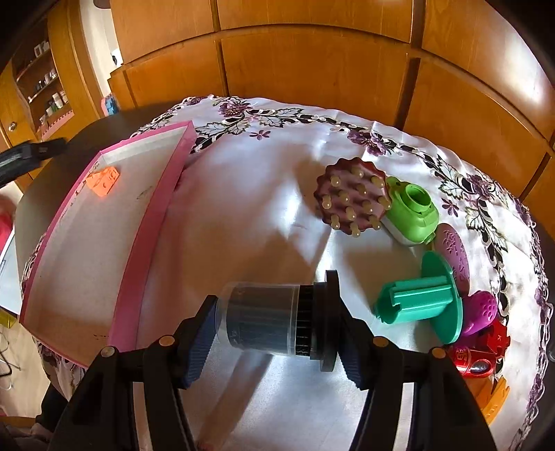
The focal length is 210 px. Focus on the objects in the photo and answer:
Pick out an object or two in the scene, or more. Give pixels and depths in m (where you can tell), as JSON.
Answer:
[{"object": "black ribbed cap", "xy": [305, 321], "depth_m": 0.094}, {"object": "wide flange", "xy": [427, 302], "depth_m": 0.107}, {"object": "box", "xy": [153, 222], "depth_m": 0.159}, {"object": "red toy", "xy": [482, 354]}]

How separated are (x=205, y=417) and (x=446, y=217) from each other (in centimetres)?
28.9

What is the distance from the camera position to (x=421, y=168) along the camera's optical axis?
0.726 ft

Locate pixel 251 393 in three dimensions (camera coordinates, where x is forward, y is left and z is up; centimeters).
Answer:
(10.8, 1.3, -9.3)

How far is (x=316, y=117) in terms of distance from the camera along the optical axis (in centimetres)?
28.5

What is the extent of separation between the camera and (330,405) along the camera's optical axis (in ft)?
0.337

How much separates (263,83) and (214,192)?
1.064ft

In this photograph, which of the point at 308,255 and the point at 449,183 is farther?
the point at 449,183

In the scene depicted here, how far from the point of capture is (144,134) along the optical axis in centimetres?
24.4

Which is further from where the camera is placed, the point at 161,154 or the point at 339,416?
the point at 161,154

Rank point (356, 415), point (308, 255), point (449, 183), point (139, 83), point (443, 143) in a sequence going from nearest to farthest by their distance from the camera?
point (356, 415) → point (308, 255) → point (449, 183) → point (443, 143) → point (139, 83)

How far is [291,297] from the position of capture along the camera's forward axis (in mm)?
102

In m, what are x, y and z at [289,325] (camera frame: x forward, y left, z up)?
(0.095, -0.008, -0.039)

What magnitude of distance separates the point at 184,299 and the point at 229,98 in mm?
395

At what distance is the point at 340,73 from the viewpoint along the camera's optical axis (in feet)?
0.925

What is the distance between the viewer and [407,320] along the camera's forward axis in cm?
11.4

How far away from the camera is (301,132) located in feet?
0.844

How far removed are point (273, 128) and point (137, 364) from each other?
29.1 centimetres
